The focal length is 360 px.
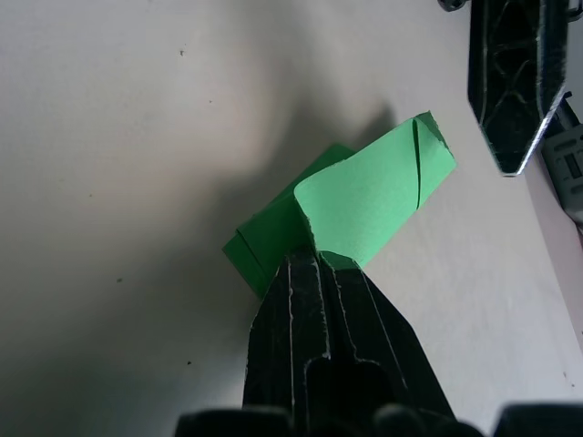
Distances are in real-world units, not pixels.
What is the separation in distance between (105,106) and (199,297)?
0.170 ft

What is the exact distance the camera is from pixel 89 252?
0.074m

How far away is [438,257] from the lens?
0.535 ft

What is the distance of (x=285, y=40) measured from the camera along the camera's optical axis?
0.144 m

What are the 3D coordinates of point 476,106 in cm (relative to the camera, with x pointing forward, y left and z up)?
(11.1, -5.8, 3.5)

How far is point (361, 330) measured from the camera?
6.4cm

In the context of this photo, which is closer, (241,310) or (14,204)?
(14,204)

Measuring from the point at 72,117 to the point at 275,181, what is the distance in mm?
57

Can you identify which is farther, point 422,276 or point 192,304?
point 422,276

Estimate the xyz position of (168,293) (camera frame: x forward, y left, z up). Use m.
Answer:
(0.082, 0.028, -0.018)

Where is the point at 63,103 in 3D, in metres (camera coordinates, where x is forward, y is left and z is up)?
(0.080, 0.052, 0.026)

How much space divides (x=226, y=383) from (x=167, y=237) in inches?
1.48

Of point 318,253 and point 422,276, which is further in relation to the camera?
point 422,276

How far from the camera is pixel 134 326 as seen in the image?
2.95 inches

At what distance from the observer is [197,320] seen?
84 millimetres

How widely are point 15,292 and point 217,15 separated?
10.5 centimetres

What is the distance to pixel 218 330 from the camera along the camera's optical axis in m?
0.086

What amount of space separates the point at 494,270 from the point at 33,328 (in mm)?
206

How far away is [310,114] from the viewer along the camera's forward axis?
140 mm

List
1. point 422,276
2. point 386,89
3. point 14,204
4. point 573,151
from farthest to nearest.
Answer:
point 573,151, point 386,89, point 422,276, point 14,204

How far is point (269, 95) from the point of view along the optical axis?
0.127m

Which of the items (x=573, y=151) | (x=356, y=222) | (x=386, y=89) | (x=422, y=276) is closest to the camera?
(x=356, y=222)

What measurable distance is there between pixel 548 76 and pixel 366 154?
5.7 cm
